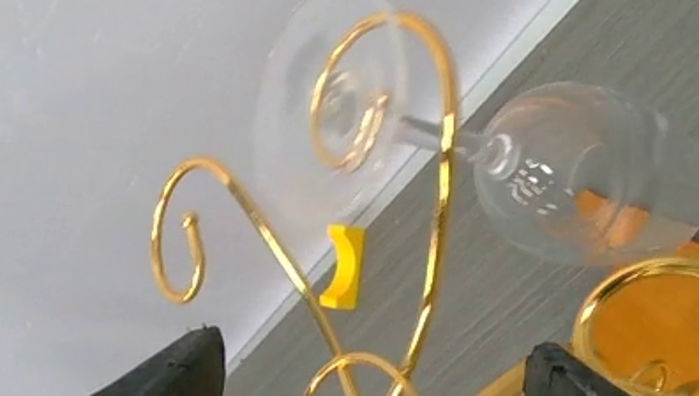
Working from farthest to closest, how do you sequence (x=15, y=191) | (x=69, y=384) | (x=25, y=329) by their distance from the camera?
(x=69, y=384)
(x=25, y=329)
(x=15, y=191)

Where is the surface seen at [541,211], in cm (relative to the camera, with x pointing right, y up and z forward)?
(7.0, -0.5, 27.7)

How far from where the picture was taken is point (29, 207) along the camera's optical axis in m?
0.578

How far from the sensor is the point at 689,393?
0.443 m

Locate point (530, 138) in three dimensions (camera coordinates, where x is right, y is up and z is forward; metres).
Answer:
(0.064, 0.021, 0.270)

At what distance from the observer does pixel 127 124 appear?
0.550m

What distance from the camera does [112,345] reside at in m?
0.759

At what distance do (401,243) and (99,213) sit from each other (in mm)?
253

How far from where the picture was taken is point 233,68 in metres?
0.544

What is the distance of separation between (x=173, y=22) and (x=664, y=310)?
0.358 metres

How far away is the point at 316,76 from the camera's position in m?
0.226

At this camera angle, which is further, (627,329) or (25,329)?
(25,329)

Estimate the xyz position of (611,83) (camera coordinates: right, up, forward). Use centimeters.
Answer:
(18.6, 8.0, 54.0)

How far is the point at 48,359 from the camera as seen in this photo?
0.739m

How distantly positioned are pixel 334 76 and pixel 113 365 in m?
0.651

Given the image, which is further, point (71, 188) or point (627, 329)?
point (71, 188)

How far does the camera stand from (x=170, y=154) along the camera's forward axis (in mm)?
586

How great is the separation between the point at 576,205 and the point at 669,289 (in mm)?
227

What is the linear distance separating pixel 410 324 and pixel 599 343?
19.9 cm

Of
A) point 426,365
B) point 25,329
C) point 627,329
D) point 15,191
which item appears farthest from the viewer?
point 25,329

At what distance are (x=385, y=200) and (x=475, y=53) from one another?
15.8cm

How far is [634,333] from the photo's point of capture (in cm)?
47.7

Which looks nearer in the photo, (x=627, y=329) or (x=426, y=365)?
(x=627, y=329)
